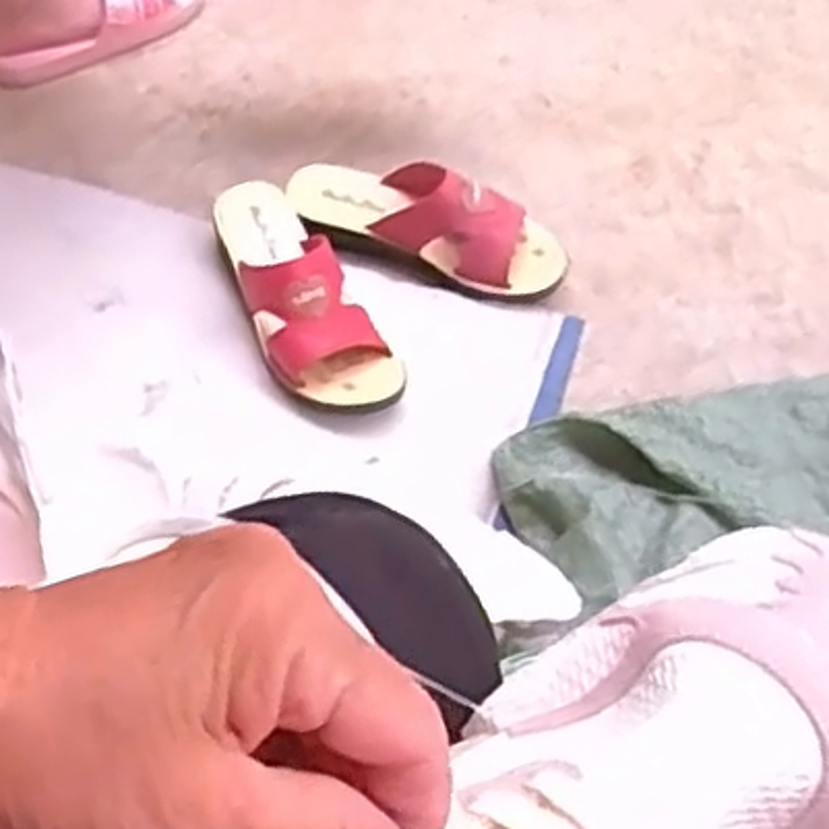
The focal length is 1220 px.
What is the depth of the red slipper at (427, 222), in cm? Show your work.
Opposite edges: (298, 169), (566, 275)
Actual size across the line of sight ≈ 23.0 cm
Apparent size = √((566 - 298)² + (275 - 169)²) = 288 px
Distance = focal length · actual size / apparent size = 1220 · 23.0 / 288 = 97.4 cm
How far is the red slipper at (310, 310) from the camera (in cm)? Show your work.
Opposite edges: (228, 188), (364, 413)
Actual size across the line of sight ≈ 20.1 cm
Apparent size = √((364 - 228)² + (413 - 188)²) = 263 px
Distance = focal length · actual size / apparent size = 1220 · 20.1 / 263 = 93.2 cm
